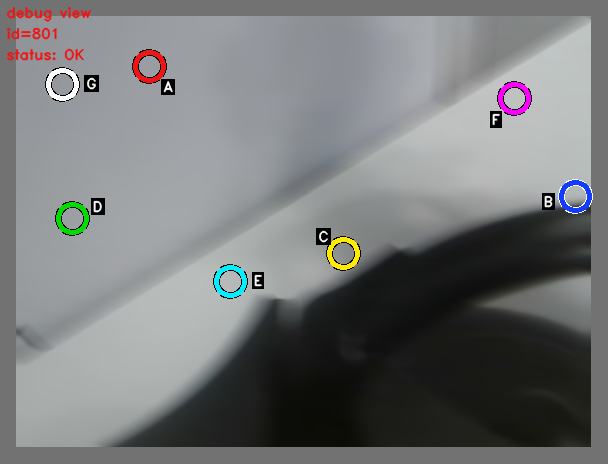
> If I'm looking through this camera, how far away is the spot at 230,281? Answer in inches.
About 15.3 in
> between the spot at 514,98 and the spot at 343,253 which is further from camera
The spot at 514,98
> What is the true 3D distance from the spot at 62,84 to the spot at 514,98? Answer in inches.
About 14.5 in
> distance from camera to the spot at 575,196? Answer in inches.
About 14.9 in
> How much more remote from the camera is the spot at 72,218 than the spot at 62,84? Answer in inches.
About 1.9 in
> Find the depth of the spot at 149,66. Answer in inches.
About 12.5 in
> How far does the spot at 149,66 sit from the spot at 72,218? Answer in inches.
About 4.2 in
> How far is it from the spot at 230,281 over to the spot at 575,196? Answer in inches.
About 9.7 in
